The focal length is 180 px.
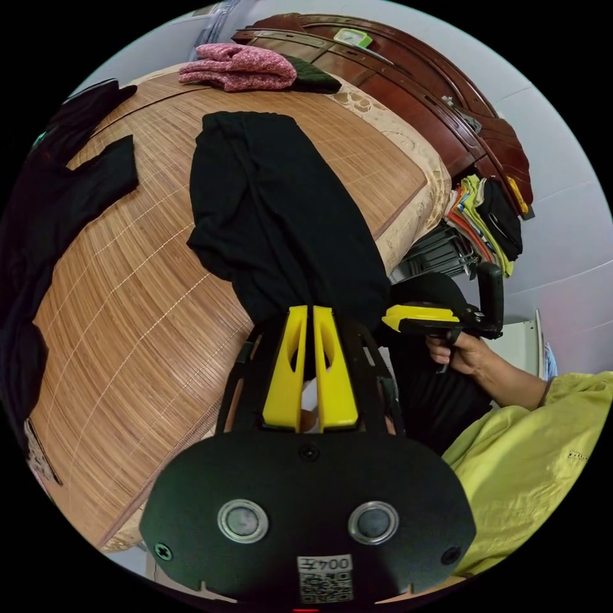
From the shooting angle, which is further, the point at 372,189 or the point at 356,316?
the point at 372,189

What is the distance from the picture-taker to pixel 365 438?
4.9cm

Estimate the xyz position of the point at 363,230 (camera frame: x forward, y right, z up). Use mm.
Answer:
(290, 95, 145)

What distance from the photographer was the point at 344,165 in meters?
0.35

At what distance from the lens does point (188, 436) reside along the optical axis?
157 millimetres

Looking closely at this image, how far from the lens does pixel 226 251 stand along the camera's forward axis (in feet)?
0.62

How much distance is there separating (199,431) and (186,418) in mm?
22

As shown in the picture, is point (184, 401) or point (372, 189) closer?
point (184, 401)

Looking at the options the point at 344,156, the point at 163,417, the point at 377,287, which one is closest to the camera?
the point at 163,417

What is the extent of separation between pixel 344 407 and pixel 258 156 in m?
0.36

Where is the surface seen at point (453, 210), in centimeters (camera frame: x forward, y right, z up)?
(59.0, 67.3, 47.8)

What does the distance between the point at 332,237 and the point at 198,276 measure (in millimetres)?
200

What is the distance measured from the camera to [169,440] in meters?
0.15

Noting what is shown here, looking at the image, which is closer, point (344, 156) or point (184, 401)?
point (184, 401)

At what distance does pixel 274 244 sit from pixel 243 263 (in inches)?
2.03

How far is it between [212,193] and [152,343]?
21.7cm

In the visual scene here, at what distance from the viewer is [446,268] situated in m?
1.00

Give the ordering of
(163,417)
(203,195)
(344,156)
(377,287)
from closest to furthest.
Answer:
(163,417), (203,195), (377,287), (344,156)

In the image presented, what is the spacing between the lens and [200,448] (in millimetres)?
43

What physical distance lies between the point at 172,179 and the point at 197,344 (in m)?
0.28

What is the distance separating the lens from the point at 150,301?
17.0 cm

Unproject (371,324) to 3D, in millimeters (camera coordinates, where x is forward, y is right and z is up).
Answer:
(275, 100, -17)

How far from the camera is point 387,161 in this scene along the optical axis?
45.0cm
